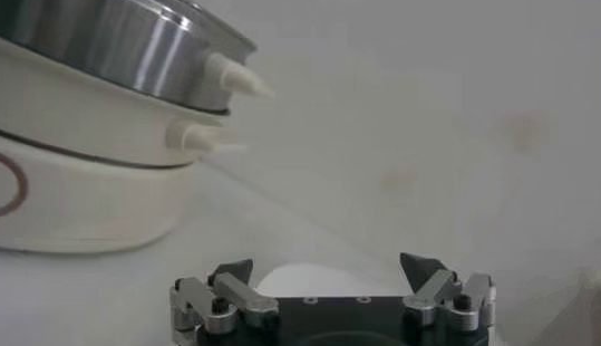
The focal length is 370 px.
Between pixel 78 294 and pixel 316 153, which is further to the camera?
pixel 316 153

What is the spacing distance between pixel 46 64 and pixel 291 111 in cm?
49.0

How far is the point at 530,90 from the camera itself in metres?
0.620

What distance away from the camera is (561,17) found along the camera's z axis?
1.972 ft

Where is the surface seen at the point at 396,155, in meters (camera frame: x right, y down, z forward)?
(0.176, -0.032, 0.670)

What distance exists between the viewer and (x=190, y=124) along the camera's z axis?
0.306 metres

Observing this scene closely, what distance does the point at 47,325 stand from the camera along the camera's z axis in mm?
236

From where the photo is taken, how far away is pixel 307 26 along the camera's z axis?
0.682 m

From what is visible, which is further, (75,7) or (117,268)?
(117,268)

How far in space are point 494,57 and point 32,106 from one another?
0.656 m

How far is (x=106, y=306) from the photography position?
0.890 feet

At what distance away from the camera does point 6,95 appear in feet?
0.764

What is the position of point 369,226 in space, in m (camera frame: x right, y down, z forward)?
(0.131, 0.100, 0.689)

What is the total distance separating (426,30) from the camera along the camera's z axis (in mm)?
642

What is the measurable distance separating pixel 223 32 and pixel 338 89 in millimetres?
404

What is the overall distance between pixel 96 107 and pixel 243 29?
0.499 metres

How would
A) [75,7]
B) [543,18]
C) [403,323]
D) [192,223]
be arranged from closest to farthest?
[403,323], [75,7], [192,223], [543,18]

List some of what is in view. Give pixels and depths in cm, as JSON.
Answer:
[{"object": "white plate", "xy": [320, 279], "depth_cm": 43.7}]
